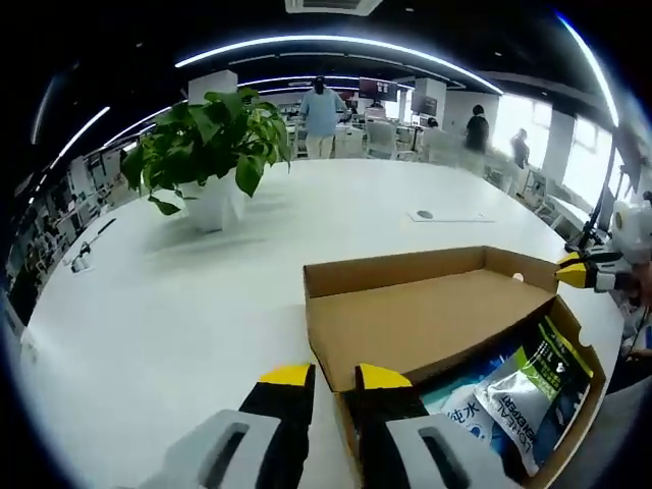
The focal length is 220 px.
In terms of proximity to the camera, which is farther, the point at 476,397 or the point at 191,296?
the point at 191,296

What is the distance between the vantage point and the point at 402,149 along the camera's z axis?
7.411 feet

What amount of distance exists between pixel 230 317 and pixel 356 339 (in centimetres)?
17.7

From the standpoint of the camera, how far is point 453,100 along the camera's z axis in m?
3.683

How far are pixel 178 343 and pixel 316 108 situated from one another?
2650 mm

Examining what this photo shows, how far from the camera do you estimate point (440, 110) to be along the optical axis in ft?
13.306

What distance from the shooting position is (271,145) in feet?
1.223

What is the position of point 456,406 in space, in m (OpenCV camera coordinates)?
(0.105, 0.123, 0.135)

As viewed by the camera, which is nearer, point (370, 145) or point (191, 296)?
point (191, 296)

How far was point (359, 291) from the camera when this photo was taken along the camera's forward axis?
26.3 centimetres

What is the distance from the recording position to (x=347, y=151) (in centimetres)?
261.7

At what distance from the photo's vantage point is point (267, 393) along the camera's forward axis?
7.5 centimetres

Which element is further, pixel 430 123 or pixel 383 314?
pixel 430 123

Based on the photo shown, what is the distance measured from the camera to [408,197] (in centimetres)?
56.6

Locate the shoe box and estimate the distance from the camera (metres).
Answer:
(408,267), 0.271 metres

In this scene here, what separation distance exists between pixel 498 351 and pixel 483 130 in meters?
3.594

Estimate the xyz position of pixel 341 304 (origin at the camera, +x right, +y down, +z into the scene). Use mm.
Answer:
(6, 42, 234)

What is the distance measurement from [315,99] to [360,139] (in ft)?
2.783

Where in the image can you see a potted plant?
[210,143]

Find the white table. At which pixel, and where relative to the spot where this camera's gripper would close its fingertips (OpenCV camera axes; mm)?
(184, 307), offset (-222, 11, 133)
